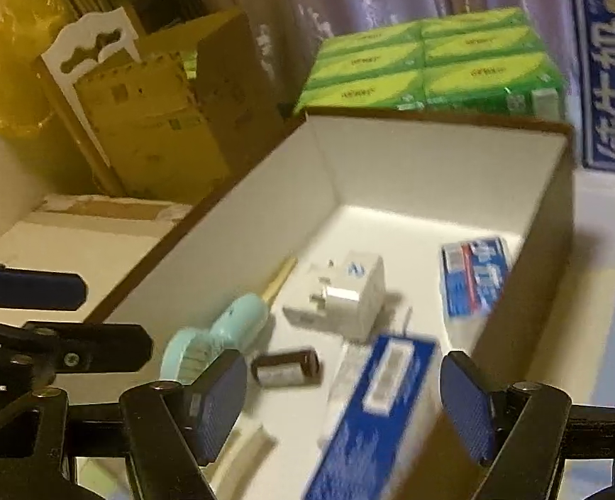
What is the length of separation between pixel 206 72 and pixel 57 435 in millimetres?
1085

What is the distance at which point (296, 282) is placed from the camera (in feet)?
1.576

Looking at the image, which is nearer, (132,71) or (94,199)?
(132,71)

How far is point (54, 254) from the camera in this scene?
4.149ft

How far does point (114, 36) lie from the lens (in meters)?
1.354

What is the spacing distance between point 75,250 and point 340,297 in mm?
1054

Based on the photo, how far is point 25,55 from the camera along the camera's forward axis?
1.200 m

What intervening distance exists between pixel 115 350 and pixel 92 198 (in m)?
1.342

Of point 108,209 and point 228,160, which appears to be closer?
point 228,160

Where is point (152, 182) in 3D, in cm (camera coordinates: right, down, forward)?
(-39.3, -16.8, 129.7)

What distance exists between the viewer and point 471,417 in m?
0.104

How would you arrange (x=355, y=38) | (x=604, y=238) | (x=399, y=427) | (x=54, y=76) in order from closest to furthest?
(x=399, y=427) < (x=604, y=238) < (x=355, y=38) < (x=54, y=76)

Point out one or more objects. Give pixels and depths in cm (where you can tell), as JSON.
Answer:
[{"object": "yellow bag", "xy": [4, 55], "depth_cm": 118.7}, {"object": "blue card case", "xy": [477, 282], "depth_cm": 36.9}, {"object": "brown cylinder", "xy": [289, 368], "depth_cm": 38.3}, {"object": "white plug adapter", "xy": [345, 290], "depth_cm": 37.3}, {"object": "mint brush", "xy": [218, 336]}, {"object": "blue-white carton", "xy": [373, 425], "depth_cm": 27.6}]

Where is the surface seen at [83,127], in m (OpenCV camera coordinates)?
(-0.590, -0.313, 1.279)

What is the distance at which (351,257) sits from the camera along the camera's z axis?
39.7 centimetres

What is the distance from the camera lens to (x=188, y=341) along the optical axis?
35.5 cm

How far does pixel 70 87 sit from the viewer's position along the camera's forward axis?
1242mm

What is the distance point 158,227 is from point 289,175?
0.774 meters
